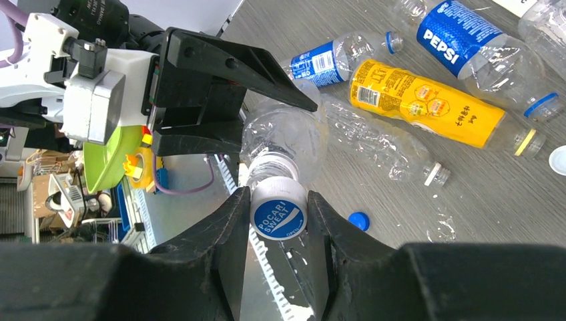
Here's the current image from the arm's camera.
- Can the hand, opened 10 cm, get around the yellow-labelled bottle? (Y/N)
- Y
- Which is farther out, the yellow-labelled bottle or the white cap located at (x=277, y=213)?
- the yellow-labelled bottle
